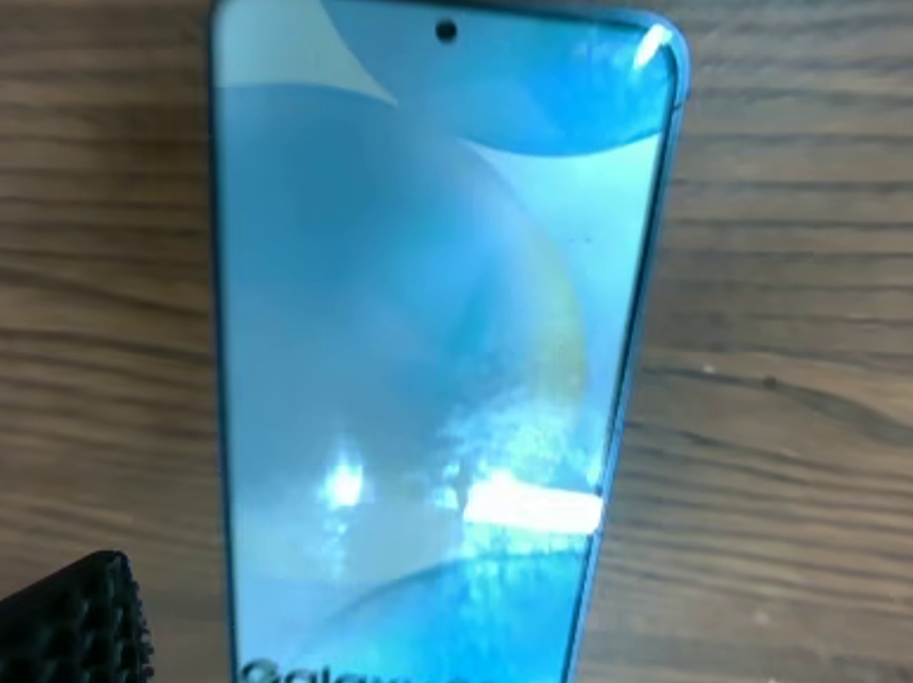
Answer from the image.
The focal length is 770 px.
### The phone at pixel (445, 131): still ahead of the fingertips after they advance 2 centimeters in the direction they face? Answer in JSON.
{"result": true}

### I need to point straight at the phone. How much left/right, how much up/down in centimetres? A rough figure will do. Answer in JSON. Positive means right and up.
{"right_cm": -1, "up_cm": 5}

